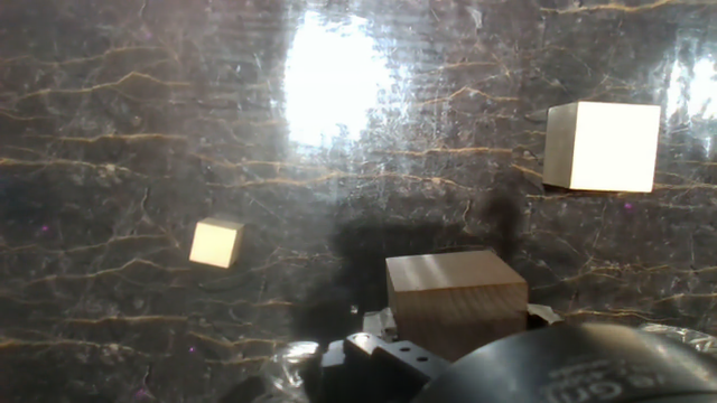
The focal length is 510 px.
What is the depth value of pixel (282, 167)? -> I'd say 40.6 cm.
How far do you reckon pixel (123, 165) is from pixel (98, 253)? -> 7.5 cm or so.
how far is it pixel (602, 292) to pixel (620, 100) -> Straight line: 15.8 cm.
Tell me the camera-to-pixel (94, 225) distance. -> 40.6 cm or so.
